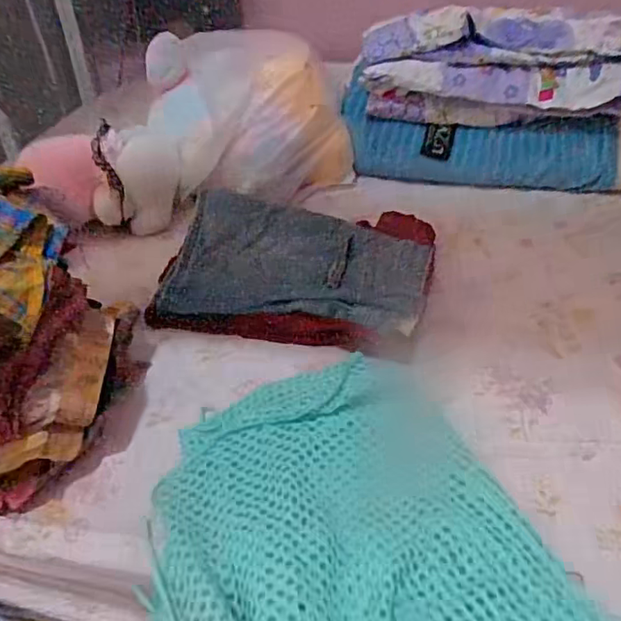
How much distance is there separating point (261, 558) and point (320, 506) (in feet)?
0.25

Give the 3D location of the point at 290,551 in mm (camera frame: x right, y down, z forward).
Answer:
(-17, 204, 469)

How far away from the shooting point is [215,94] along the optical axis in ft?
2.94

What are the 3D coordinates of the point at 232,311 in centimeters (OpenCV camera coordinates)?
(-10.2, 0.1, 72.4)

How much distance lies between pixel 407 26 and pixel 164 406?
0.71 meters

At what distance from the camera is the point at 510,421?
59.6 cm

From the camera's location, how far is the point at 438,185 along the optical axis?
3.215ft

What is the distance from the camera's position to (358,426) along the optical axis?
1.938ft

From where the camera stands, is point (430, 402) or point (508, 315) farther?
point (508, 315)

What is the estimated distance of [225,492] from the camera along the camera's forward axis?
1.751 ft

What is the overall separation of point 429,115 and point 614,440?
0.58 meters

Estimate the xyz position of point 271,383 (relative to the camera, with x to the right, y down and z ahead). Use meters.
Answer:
(-0.045, 0.086, 0.649)

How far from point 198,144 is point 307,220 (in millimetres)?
253

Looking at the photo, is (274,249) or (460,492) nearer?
(460,492)

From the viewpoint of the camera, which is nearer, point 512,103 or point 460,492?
point 460,492

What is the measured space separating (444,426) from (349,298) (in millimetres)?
202

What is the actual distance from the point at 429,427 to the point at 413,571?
0.17 m

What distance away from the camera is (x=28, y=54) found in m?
1.17

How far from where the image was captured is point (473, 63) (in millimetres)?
871

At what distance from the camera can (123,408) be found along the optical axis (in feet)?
2.09

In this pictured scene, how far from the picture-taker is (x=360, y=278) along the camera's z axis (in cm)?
71.8

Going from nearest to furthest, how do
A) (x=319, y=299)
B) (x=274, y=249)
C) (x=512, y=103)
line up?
(x=319, y=299) < (x=274, y=249) < (x=512, y=103)

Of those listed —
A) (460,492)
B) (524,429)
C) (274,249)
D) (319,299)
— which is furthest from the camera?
(274,249)
